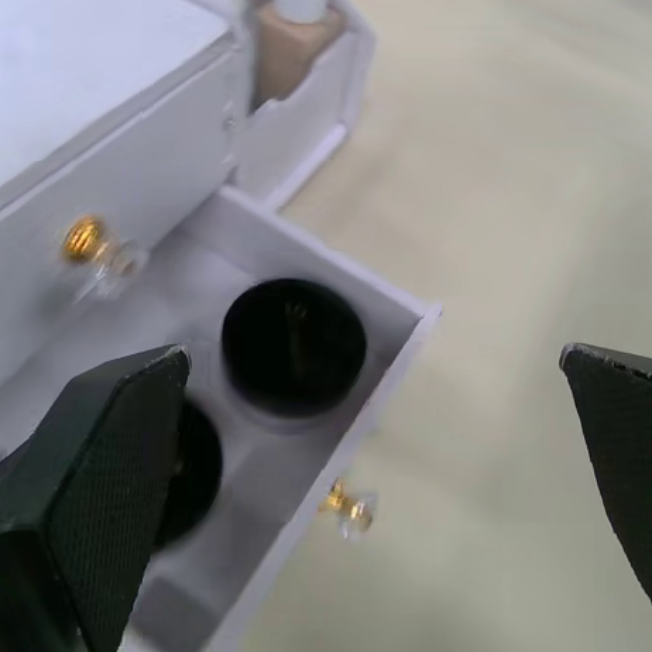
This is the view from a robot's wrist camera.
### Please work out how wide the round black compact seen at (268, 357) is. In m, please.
around 0.051 meters

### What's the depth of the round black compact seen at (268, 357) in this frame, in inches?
around 7.6 inches

